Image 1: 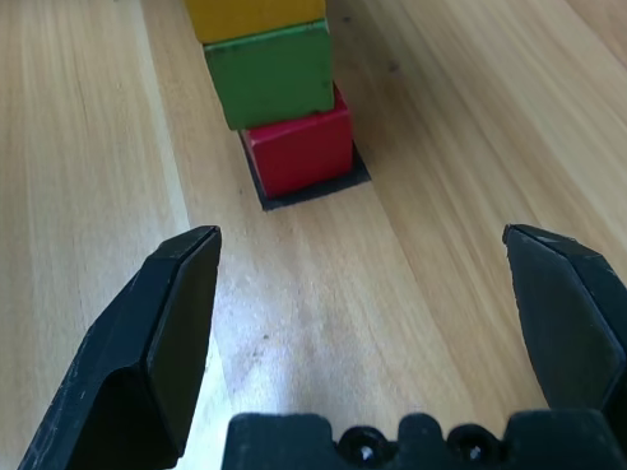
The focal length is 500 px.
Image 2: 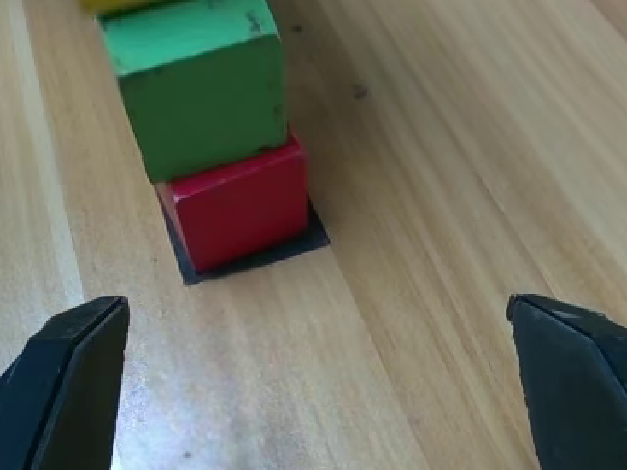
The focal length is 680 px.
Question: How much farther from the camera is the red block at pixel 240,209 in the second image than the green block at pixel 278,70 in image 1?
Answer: 3.1 cm.

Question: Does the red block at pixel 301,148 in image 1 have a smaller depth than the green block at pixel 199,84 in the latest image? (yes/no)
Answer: No.

